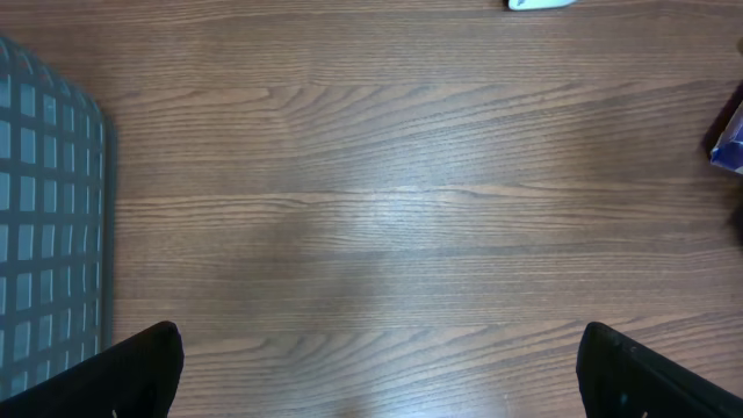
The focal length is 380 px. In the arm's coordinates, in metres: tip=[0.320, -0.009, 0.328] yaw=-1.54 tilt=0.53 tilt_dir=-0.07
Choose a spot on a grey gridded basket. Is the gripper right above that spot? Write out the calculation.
Grey gridded basket: pixel (58, 135)
Where the gripper would land: (352, 260)
Error right in the image ≈ -0.262 m
Error up in the image ≈ 0.112 m
Image right, in the arm's axes = (cos(yaw), sin(yaw)) = (cos(-1.54), sin(-1.54)) = (0.031, -1.000)
Image up, in the arm's axes = (-sin(yaw), cos(yaw)) = (1.000, 0.031)
Move = error right × image right + error up × image up = -0.262 × (0.031, -1.000) + 0.112 × (1.000, 0.031) = (0.104, 0.265) m
New position = tip + move = (0.320, -0.009) + (0.104, 0.265) = (0.424, 0.256) m
Distance to move = √(0.104² + 0.265²) = 0.285 m
Lined up (within 0.02 m)? 0.285 ≥ 0.02, so no
